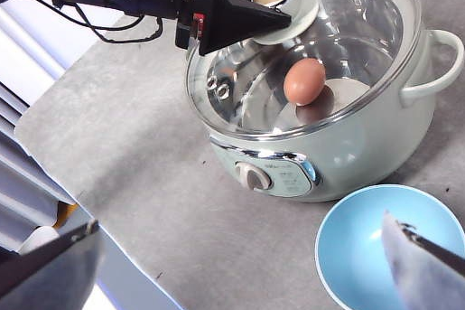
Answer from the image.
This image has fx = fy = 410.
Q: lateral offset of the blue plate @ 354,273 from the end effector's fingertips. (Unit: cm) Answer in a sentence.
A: Compared with the fingertips, the blue plate @ 354,273 sits off to the side by 9.9 cm right.
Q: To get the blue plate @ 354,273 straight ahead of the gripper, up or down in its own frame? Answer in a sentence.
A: To aim directly at the blue plate @ 354,273, the end effector must shift, in its own frame, down.
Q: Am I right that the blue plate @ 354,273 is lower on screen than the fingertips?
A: Yes.
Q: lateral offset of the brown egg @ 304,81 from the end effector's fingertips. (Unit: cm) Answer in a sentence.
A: Compared with the fingertips, the brown egg @ 304,81 sits off to the side by 6.4 cm right.
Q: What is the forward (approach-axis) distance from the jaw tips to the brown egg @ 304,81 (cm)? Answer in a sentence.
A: Along where the gripper points, the separation between its tips and the brown egg @ 304,81 is 32.0 cm.
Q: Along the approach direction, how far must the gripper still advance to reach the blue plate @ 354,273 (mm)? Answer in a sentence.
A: In the gripper's forward direction, the gap from the tips to the blue plate @ 354,273 measures 193 mm.
